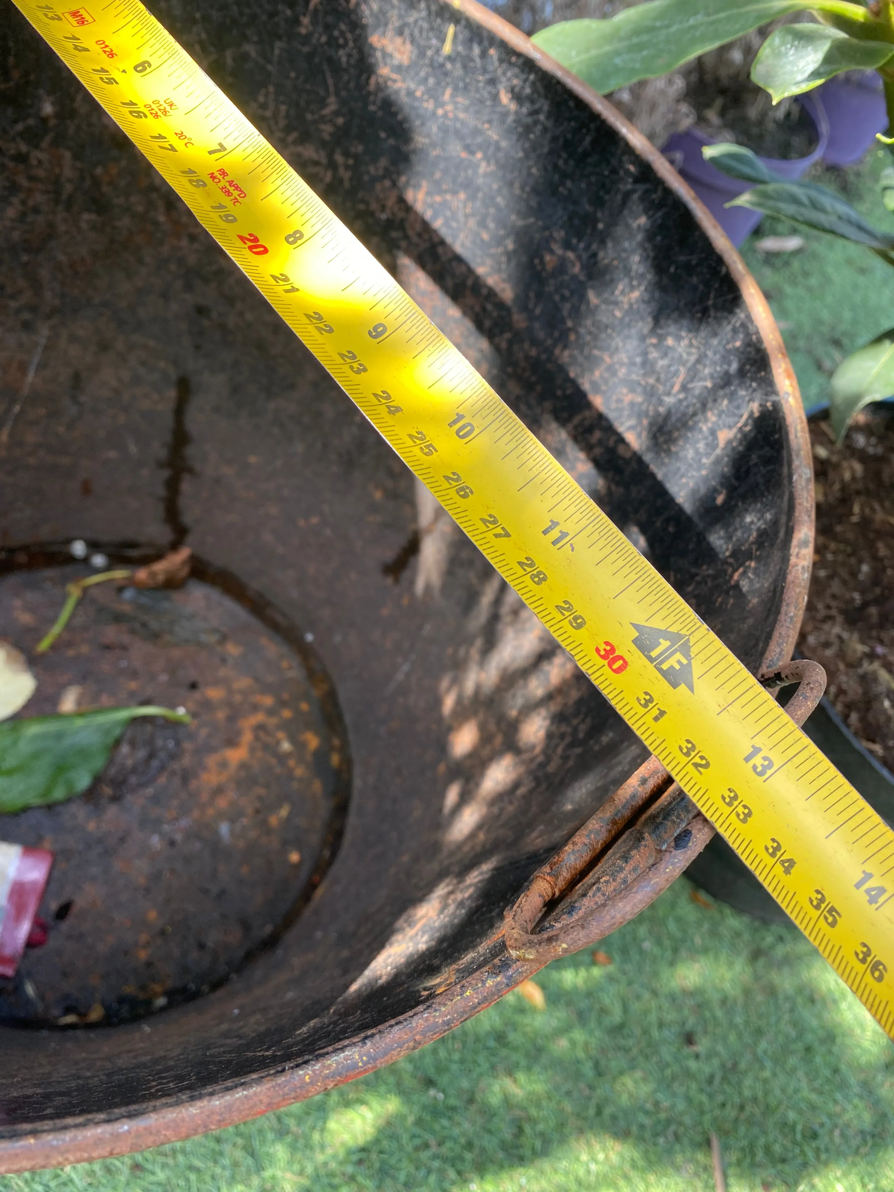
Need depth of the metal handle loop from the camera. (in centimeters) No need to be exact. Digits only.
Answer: 17
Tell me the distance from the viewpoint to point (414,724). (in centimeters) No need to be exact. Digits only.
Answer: 29
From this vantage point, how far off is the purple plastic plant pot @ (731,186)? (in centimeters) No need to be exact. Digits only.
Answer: 37
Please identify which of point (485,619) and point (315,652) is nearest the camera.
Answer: point (485,619)
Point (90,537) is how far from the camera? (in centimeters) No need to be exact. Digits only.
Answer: 33
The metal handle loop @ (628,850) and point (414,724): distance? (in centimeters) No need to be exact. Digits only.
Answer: 13
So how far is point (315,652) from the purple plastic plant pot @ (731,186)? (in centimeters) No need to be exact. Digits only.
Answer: 22
